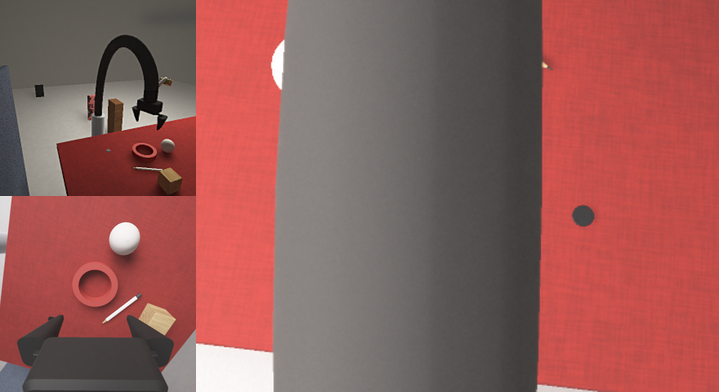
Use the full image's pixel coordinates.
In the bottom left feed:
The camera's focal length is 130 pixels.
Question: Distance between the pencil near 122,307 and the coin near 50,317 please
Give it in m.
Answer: ~0.197 m

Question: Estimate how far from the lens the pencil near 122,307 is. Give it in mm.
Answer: ~330 mm

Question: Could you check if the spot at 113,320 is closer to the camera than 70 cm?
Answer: yes

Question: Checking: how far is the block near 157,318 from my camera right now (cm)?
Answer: ~29.2 cm

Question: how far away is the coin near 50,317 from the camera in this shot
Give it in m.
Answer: ~0.347 m

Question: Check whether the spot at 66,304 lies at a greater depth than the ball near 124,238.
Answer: yes

